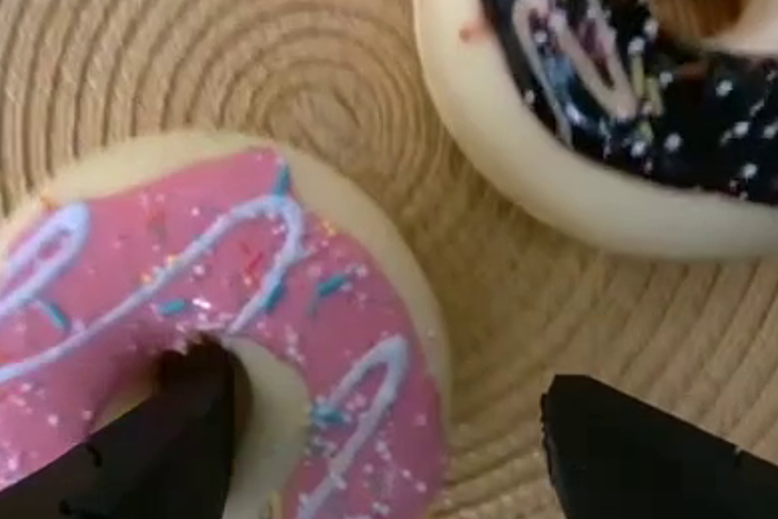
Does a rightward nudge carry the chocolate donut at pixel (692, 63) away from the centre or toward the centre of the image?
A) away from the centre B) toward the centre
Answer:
A)
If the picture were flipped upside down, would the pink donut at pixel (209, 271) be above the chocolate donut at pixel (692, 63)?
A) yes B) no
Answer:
A)
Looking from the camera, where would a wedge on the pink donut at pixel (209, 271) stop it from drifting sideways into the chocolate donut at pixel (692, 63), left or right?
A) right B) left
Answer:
A)
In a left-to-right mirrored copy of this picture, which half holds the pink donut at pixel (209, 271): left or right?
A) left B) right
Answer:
B)
